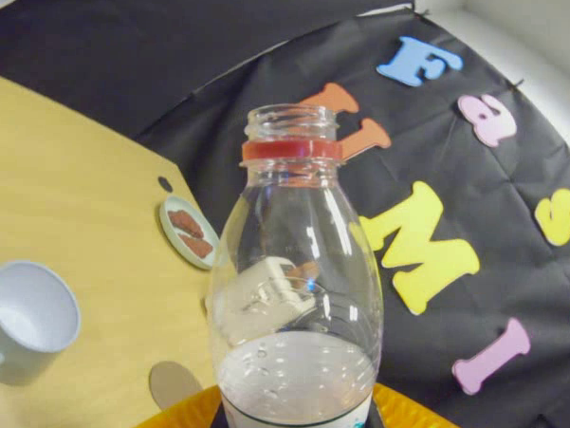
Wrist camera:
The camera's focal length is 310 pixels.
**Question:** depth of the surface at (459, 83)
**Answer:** 100.1 cm, roughly.

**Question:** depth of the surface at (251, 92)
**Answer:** 105.2 cm, roughly.

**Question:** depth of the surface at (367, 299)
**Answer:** 8.9 cm, roughly.

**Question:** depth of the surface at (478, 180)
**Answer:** 87.0 cm, roughly.

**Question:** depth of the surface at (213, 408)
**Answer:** 10.2 cm, roughly.

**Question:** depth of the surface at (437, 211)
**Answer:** 85.0 cm, roughly.

